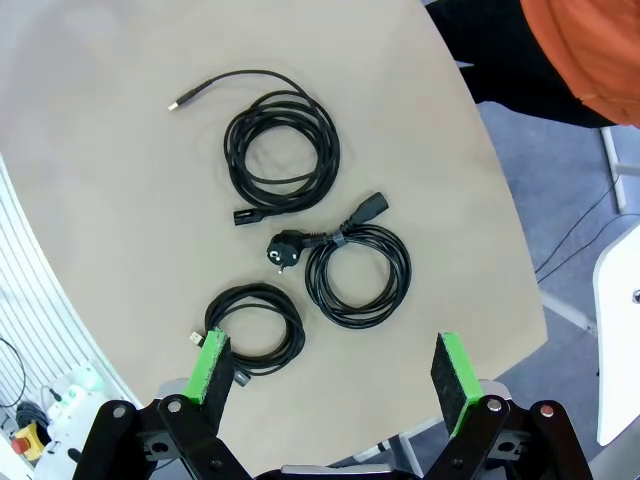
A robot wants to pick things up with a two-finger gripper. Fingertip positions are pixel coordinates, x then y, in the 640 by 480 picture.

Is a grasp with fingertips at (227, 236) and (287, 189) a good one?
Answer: No

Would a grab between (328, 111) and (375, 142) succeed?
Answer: No

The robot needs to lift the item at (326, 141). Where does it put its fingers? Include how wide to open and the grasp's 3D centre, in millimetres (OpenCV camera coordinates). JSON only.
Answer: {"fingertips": [[218, 176], [261, 151]], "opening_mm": 58, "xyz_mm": [-94, -96, 397]}

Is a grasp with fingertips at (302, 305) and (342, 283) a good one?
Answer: Yes

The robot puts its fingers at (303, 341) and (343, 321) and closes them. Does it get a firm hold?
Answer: No

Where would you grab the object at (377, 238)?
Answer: [[319, 215], [346, 259]]

